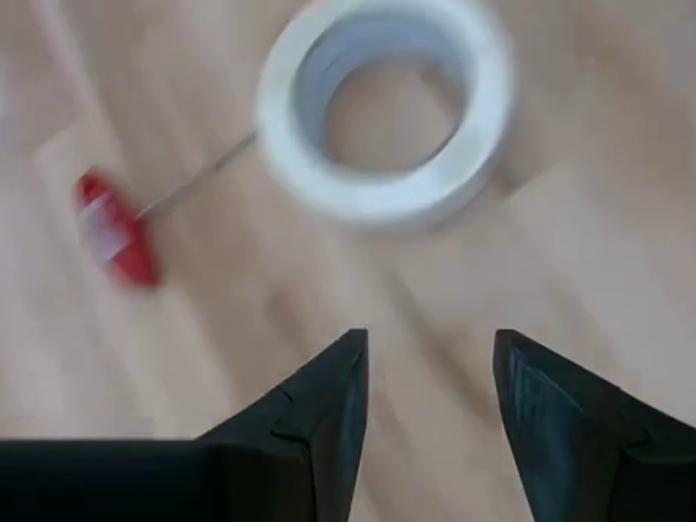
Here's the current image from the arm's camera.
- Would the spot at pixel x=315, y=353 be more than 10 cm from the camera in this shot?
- Yes.
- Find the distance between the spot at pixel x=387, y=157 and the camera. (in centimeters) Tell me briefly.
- Measured from the camera, the spot at pixel x=387, y=157 is 23.9 cm away.
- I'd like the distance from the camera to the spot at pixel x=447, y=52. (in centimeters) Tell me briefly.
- Relative to the camera, the spot at pixel x=447, y=52 sits at a depth of 21.9 cm.
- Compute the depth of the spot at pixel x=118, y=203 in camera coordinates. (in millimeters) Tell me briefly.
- Looking through the camera, the spot at pixel x=118, y=203 is about 266 mm away.
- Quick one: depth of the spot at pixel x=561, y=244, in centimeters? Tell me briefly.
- Along the camera's viewing axis, the spot at pixel x=561, y=244 is 21.1 cm out.
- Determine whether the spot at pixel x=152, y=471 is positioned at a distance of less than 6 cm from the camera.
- Yes.
